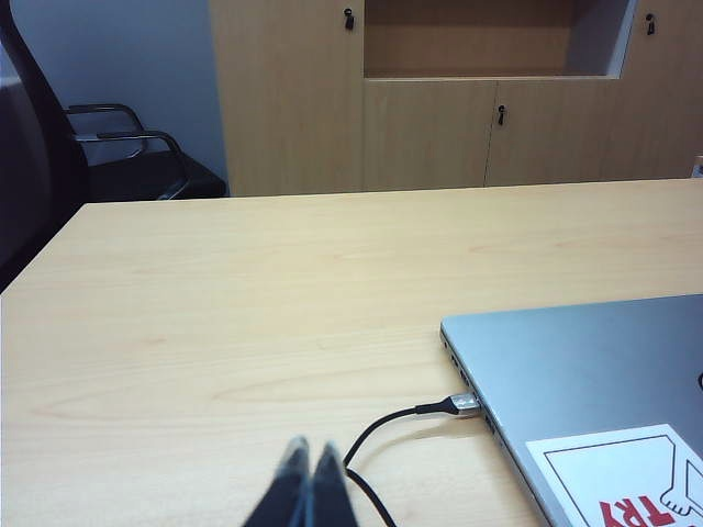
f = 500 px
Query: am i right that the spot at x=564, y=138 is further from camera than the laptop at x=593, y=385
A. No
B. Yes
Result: B
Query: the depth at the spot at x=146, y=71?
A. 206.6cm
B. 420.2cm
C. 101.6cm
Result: A
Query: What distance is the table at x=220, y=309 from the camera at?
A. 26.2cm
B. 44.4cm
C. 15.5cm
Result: B
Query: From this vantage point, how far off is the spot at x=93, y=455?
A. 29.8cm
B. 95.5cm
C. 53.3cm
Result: A
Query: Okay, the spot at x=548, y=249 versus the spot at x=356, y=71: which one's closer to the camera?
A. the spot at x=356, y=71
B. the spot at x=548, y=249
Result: B
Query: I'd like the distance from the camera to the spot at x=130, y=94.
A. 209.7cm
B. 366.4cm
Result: A
